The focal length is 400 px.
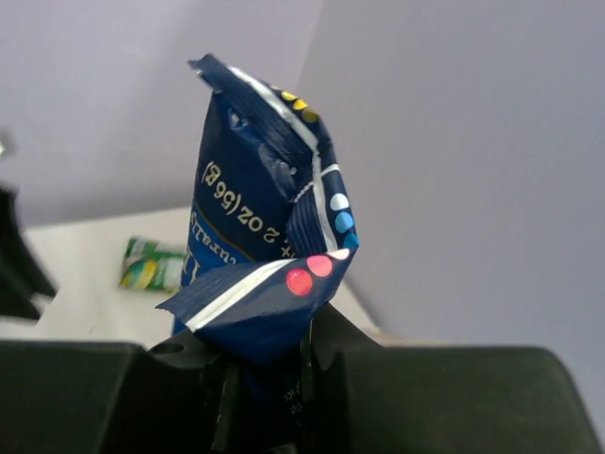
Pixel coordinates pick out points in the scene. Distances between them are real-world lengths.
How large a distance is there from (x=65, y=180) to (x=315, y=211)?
793mm

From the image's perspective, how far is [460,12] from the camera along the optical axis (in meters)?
0.564

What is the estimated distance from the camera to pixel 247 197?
0.134 m

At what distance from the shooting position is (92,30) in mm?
613

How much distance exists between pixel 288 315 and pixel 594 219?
518 millimetres

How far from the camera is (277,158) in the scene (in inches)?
5.01

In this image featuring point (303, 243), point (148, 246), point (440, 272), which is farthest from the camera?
point (148, 246)

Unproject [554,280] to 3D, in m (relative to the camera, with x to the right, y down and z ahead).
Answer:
(0.329, 0.070, 0.511)

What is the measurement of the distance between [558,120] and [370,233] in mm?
376

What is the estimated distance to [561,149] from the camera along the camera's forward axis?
48.5cm

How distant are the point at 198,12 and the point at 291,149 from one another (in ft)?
2.214

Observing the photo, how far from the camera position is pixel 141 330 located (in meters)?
0.662

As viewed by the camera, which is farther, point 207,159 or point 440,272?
point 440,272

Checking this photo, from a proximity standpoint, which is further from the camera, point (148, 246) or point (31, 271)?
point (148, 246)

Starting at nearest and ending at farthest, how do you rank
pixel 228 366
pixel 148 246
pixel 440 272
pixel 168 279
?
pixel 228 366 < pixel 440 272 < pixel 168 279 < pixel 148 246

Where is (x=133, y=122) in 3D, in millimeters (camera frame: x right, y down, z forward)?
(-321, -199, 746)

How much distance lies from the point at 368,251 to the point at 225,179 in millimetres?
680

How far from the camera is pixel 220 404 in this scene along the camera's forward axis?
66 millimetres

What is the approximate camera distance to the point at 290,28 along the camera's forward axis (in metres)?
0.789

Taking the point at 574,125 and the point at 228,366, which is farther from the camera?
the point at 574,125

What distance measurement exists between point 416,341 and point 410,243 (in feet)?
0.615

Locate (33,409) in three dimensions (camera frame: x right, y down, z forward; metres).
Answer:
(-0.021, 0.014, 0.030)

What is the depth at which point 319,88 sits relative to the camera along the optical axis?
0.834 metres
